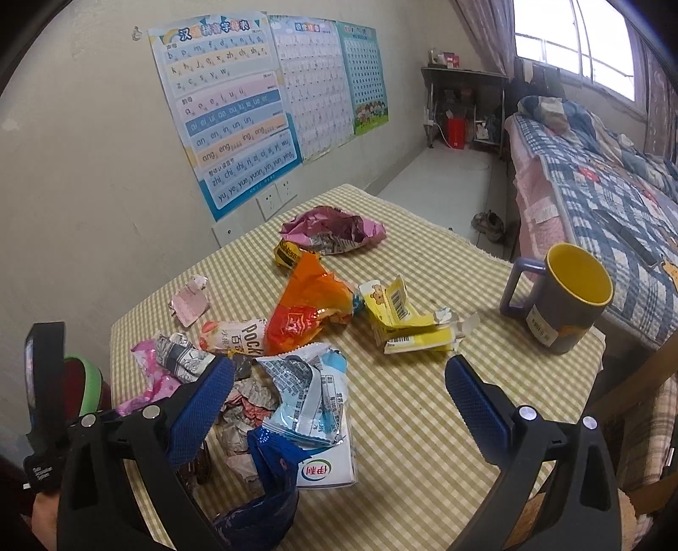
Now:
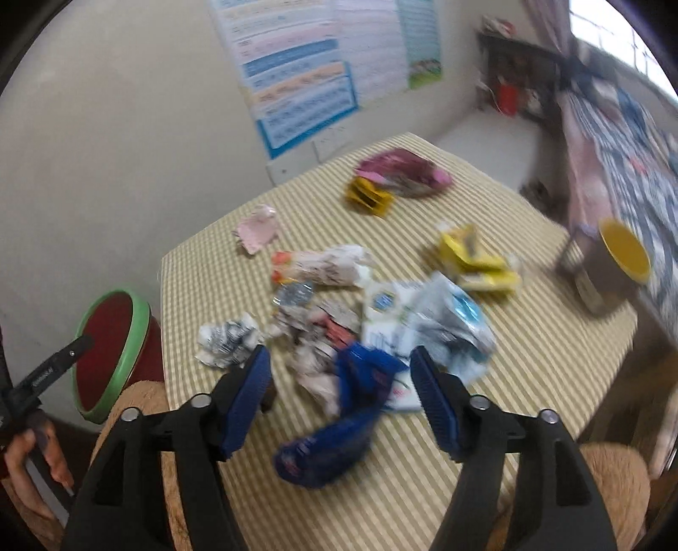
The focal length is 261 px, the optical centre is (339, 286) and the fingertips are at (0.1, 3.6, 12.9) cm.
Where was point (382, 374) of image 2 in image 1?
[284, 459]
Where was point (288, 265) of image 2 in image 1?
[214, 334]
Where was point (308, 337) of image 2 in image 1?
[230, 415]
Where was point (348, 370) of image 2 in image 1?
[259, 452]
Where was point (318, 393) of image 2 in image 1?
[237, 472]
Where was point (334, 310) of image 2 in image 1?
[247, 389]
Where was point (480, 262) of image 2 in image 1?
[405, 324]
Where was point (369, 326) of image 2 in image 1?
[280, 403]
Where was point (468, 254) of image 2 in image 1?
[394, 315]
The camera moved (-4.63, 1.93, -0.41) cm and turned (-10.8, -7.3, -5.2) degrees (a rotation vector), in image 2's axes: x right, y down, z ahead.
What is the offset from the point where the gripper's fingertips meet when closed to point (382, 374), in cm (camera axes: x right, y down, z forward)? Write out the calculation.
Match in image 1: (284, 459)
Lens distortion: too large to triangulate
Estimated depth ≈ 13.6 cm
Right of the camera ≈ 2.4 cm
Down from the camera ≈ 4.8 cm
From the fingertips = (right, down, depth) - fingertips = (2.4, 4.8, 13.6) - (0.1, 3.6, 12.9) = (2.3, 1.2, 0.7) cm
Between the fingers? maybe
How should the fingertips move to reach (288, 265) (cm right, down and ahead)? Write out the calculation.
Match in image 1: (214, 334)
Lens distortion: too large to triangulate
Estimated depth ≈ 25.3 cm
Right of the camera = (x - centre x) * depth / focal length = (288 - 339) * 25.3 / 261 = -4.9 cm
Down from the camera = (y - centre y) * depth / focal length = (265 - 286) * 25.3 / 261 = -2.0 cm
From the fingertips = (right, down, depth) - fingertips = (-4.9, -2.0, 25.3) - (0.1, 3.6, 12.9) = (-5.0, -5.6, 12.4) cm
Between the fingers? no
